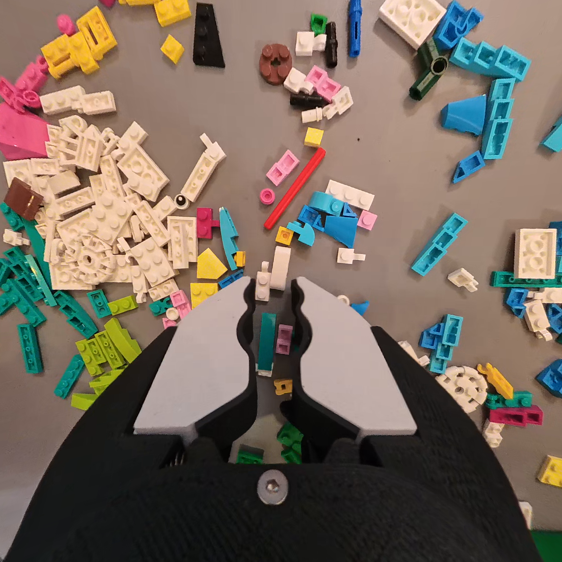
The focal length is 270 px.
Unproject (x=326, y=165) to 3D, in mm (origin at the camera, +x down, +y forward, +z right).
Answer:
(-58, 145, 23)

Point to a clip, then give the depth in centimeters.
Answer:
[262,279], 14.9 centimeters

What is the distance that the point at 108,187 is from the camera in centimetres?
14.9

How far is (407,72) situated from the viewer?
0.137 meters

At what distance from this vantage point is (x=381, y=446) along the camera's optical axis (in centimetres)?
5.8

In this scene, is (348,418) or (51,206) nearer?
(348,418)

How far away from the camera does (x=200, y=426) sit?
6.2cm

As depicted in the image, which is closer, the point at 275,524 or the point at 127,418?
the point at 275,524

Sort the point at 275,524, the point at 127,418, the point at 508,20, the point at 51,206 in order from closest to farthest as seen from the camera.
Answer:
the point at 275,524
the point at 127,418
the point at 508,20
the point at 51,206

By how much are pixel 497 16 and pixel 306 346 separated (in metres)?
0.169

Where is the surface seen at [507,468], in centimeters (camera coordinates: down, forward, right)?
(11.2, 15.7, 13.4)

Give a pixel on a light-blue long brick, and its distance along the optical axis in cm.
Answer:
(440, 243), 14.2 cm

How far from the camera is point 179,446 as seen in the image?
5.9 cm

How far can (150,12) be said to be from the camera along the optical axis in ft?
0.467

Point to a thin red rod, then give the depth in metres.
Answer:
(296, 189), 0.143 metres

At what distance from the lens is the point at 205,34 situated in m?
0.137

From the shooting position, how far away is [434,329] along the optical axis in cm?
14.9

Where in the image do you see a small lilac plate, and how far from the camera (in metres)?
[285, 338], 0.155 metres

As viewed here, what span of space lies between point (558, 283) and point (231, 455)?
8.21 inches

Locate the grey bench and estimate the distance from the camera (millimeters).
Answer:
[389, 169], 143 millimeters

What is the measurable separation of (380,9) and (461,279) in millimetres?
129
